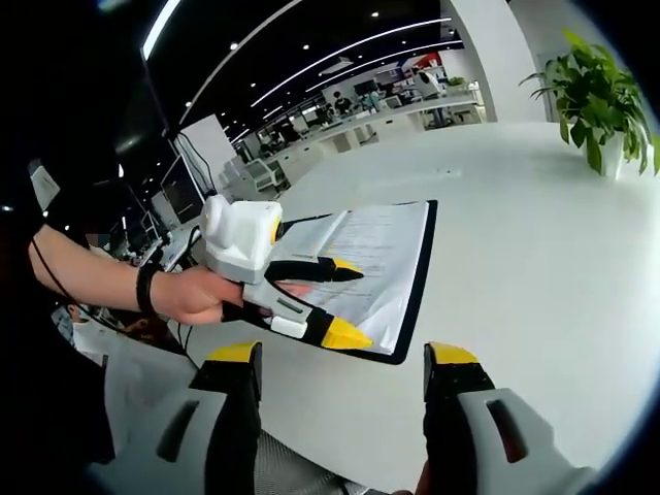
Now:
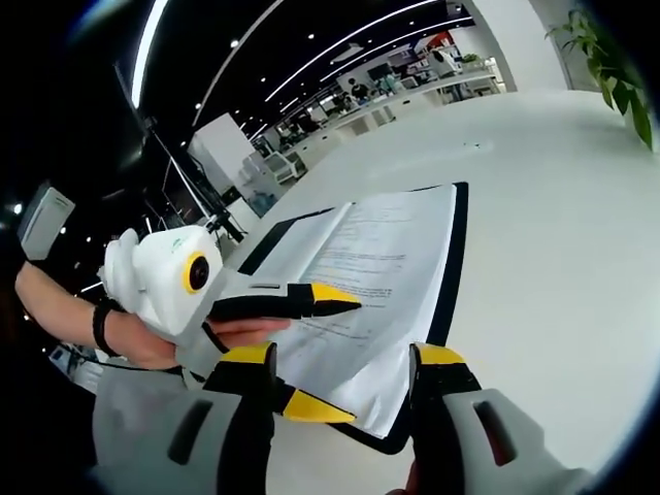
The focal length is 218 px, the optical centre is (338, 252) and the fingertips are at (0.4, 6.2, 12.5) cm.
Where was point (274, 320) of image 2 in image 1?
[302, 285]
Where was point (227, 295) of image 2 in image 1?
[279, 258]
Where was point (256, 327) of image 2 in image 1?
[290, 289]
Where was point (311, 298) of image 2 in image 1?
[334, 265]
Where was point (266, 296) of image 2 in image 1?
[305, 262]
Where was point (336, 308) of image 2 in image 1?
[347, 277]
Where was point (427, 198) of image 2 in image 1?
[407, 210]
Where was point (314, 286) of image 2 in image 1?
[334, 259]
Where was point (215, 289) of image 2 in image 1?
[272, 252]
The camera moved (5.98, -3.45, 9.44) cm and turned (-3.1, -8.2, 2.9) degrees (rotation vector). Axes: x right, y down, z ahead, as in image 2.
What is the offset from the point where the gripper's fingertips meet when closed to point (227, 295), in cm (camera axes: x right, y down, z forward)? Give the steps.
Same point in image 1: (279, 258)
Lens distortion: too large to triangulate
Depth ≈ 16.3 cm
Right of the camera ≈ -9.3 cm
Down from the camera ≈ 3.6 cm
Offset = (right, down, depth) − fingertips = (-9.3, 3.6, 16.3) − (0.4, 6.2, 12.5) = (-9.7, -2.6, 3.8) cm
Between the fingers? no
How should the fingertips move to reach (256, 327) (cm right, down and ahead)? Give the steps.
Same point in image 1: (290, 289)
Lens distortion: too large to triangulate
Depth ≈ 19.2 cm
Right of the camera ≈ -8.0 cm
Down from the camera ≈ 7.3 cm
Offset = (right, down, depth) − fingertips = (-8.0, 7.3, 19.2) − (0.4, 6.2, 12.5) = (-8.4, 1.1, 6.7) cm
Between the fingers? no
